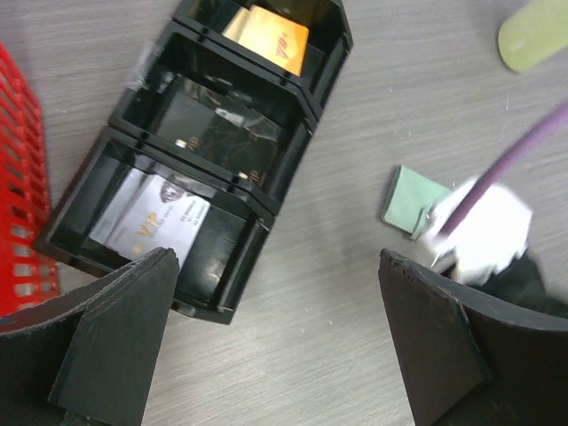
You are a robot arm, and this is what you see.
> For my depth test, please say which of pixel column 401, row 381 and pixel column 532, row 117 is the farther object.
Pixel column 532, row 117.
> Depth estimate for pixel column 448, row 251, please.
22.7 centimetres.
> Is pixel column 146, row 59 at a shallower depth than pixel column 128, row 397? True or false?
False.
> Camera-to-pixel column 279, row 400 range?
37.6 centimetres.
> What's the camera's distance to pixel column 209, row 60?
35.3 centimetres.
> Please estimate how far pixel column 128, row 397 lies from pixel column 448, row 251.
20.1 centimetres.
